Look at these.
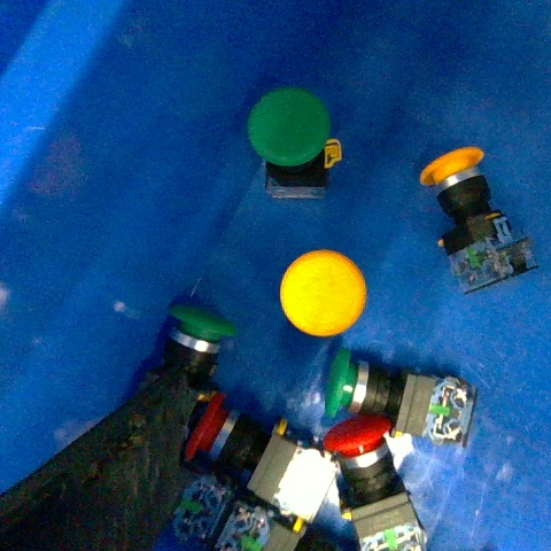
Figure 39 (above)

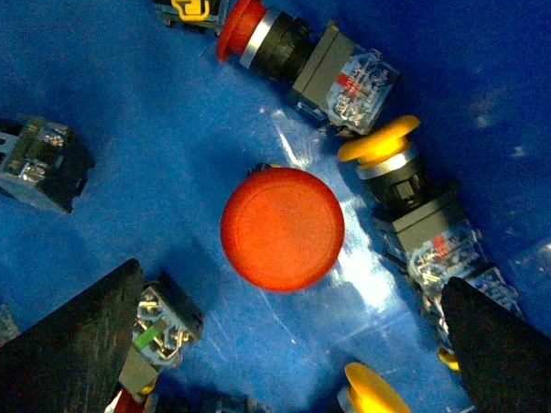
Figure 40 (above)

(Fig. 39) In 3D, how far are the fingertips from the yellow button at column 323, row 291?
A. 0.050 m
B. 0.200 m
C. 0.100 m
C. 0.100 m
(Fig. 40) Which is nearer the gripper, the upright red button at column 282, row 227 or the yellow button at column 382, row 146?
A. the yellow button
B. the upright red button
B. the upright red button
